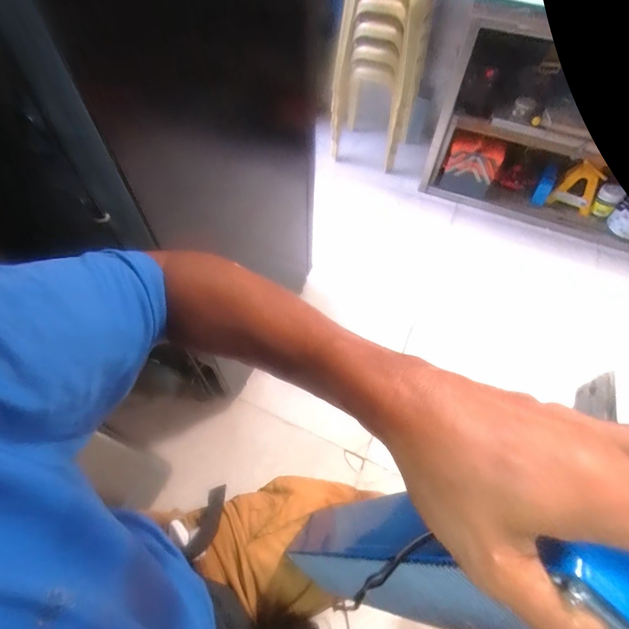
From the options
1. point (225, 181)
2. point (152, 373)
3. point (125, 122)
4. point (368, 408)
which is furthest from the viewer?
point (152, 373)

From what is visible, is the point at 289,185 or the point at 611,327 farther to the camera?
the point at 611,327

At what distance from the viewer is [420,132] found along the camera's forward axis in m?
1.572

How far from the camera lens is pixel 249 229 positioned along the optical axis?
3.412ft

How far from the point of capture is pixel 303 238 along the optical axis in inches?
42.94

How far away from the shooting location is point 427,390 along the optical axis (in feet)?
0.549

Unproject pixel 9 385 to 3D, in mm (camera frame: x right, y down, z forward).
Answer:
(-145, 34, 168)

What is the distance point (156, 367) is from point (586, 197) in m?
1.666

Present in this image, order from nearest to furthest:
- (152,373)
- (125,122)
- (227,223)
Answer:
(125,122) → (227,223) → (152,373)

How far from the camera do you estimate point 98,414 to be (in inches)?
9.71

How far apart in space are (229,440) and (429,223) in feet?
3.677

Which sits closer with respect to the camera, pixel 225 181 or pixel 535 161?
pixel 225 181

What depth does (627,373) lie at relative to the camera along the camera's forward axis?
4.144 ft

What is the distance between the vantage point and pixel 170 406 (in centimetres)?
109.8

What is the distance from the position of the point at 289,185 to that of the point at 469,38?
70.2 cm

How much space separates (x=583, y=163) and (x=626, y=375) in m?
0.780

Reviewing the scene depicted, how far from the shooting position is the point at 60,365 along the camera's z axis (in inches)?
7.44

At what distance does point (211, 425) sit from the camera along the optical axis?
1056mm

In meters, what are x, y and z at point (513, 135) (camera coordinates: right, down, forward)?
(0.677, -0.610, 1.202)

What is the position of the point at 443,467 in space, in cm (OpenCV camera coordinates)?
(5.5, 6.5, 15.1)

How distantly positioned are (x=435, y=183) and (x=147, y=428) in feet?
4.538

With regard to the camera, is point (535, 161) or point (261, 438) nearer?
point (261, 438)

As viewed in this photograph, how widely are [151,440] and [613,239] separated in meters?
1.780
